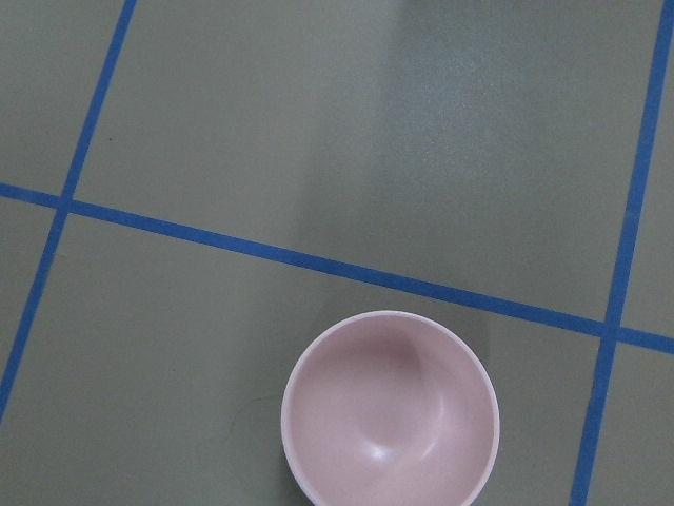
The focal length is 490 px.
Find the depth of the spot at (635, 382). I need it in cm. It's roughly 31.4 centimetres from the lens.
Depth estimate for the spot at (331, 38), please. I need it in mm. 368 millimetres.
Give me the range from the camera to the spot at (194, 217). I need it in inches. Close to 14.2 inches.
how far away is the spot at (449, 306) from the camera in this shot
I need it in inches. I'd say 13.2 inches.
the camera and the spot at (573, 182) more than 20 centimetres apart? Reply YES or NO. YES
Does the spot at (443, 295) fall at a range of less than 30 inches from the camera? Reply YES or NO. YES
